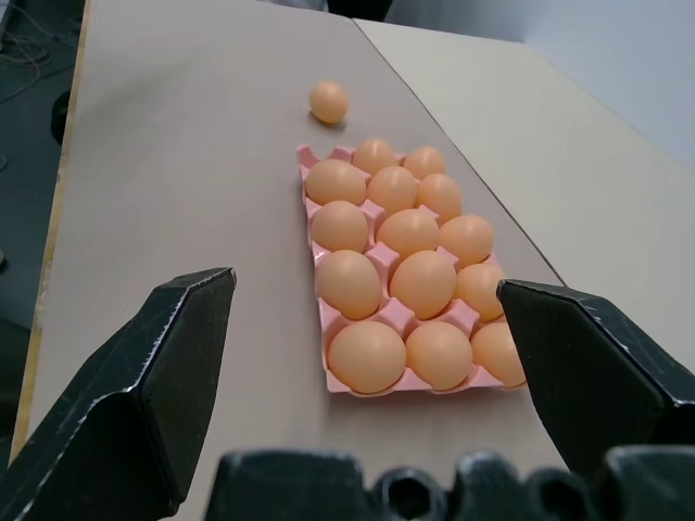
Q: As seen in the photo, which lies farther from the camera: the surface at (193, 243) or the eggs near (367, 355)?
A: The surface at (193, 243) is farther.
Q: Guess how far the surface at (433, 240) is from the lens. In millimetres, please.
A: Approximately 304 millimeters.
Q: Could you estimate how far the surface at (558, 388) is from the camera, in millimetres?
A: Estimated at 79 millimeters.
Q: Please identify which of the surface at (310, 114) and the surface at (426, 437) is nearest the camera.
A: It looks like the surface at (426, 437) is nearer.
